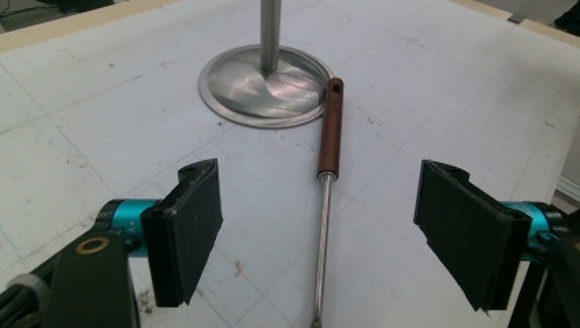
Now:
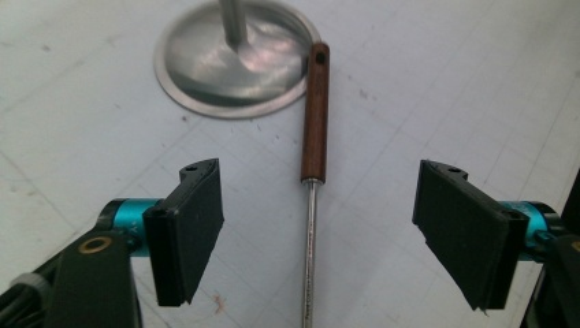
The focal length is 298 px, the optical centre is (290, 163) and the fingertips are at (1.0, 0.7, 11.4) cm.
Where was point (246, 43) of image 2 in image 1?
[275, 75]
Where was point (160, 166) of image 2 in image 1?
[196, 156]
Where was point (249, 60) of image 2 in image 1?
[275, 90]
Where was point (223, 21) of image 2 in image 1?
[261, 54]
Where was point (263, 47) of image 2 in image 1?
[286, 82]
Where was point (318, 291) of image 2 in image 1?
[329, 266]
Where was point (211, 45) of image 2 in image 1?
[244, 77]
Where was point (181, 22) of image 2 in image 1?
[223, 58]
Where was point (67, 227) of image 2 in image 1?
[110, 194]
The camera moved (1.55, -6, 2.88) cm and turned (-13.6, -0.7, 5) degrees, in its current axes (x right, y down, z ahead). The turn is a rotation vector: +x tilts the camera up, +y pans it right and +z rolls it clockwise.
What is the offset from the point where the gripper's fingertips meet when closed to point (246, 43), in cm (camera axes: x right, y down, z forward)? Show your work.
Match in image 1: (275, 75)
Lens distortion: small
Corrected for the turn = (275, 75) rotated by (13.6, 0.7, -5) degrees = (266, -7)
Disparity in y = -7 - 43 = -50 px
Pixels from centre = -7 - 163 = -170 px
Depth = (focal length × move down - pixels from centre × move ahead) / disparity = (298 × (-6) - (-170) × 2.88) / (-50) = (-1788 - (-489.6)) / (-50) = -1298.4 / (-50) = 26.0 cm
Right of the camera = (x - centre x) × depth / focal length = (246 - 290) × 26.0 / 298 = -3.8 cm
Down from the camera = (y - centre y) × depth / focal length = (43 - 163) × 26.0 / 298 = -10.5 cm
From the fingertips = (right, down, depth) - fingertips = (-3.8, -10.5, 26.0) - (1.0, 0.7, 11.4) = (-4.8, -11.2, 14.6) cm
Between the fingers? no
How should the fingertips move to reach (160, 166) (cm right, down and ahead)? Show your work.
Match in image 1: (196, 156)
Lens distortion: small
Corrected for the turn = (196, 156) rotated by (13.6, 0.7, -5) degrees = (194, 92)
Disparity in y = 92 - 166 = -74 px
Pixels from centre = 92 - 163 = -71 px
Depth = (focal length × move down - pixels from centre × move ahead) / disparity = (298 × (-6) - (-71) × 2.88) / (-74) = (-1788 - (-204.48)) / (-74) = -1583.52 / (-74) = 21.4 cm
Right of the camera = (x - centre x) × depth / focal length = (160 - 290) × 21.4 / 298 = -9.3 cm
Down from the camera = (y - centre y) × depth / focal length = (166 - 163) × 21.4 / 298 = 0.2 cm
From the fingertips = (right, down, depth) - fingertips = (-9.3, 0.2, 21.4) - (1.0, 0.7, 11.4) = (-10.3, -0.5, 10.0) cm
Between the fingers? no
